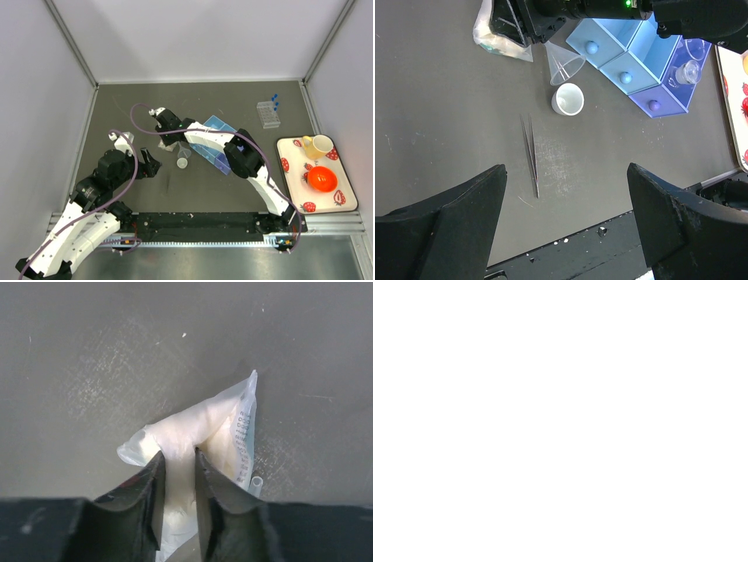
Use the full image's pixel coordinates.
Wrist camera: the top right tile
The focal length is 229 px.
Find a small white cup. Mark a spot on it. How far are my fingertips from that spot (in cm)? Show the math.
Where the fingertips would meet: at (565, 169), depth ≈ 14.9 cm
Small white cup: at (568, 98), depth ≈ 34.6 cm
Ahead = object depth − fingertip depth = 34.6 − 14.9 = 19.7 cm
Right of the fingertips ≈ 0.5 cm
Down from the fingertips ≈ -8.2 cm
Total distance = √(ahead² + right² + down²) = √(19.7² + 0.5² + (-8.2)²) = 21.3 cm
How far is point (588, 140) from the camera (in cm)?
37.8
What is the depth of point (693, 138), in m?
0.496
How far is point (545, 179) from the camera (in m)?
0.340
